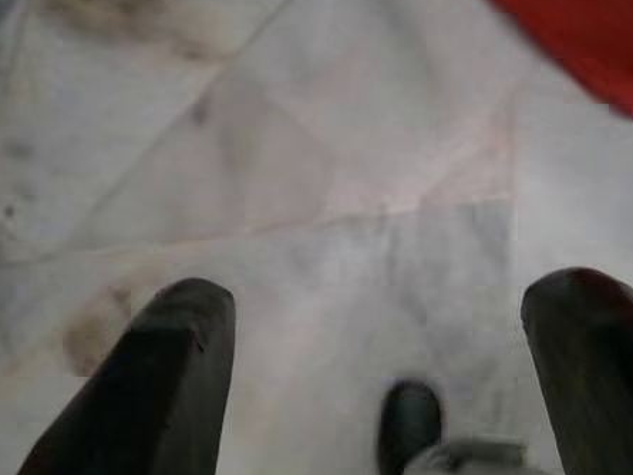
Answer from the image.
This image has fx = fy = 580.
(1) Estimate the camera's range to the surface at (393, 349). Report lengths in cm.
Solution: Roughly 62.6 cm.
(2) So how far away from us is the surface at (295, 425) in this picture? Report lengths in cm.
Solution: About 62.6 cm from the camera.
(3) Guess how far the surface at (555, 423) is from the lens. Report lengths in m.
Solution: Roughly 0.090 m from the viewpoint.
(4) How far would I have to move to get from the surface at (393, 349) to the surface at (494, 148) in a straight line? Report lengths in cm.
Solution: approx 25.0 cm
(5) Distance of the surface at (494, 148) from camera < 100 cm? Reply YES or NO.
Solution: YES
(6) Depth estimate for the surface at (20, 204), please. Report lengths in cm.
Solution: The camera is 67.5 cm from the surface at (20, 204).
